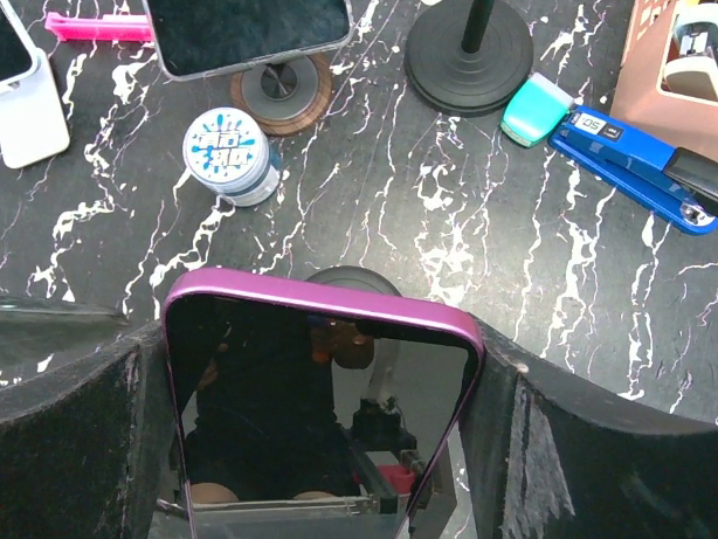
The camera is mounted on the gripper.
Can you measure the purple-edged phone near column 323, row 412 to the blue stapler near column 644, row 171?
0.38 m
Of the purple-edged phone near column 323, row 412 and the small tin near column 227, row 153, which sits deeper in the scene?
The small tin
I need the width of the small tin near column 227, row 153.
0.09 m
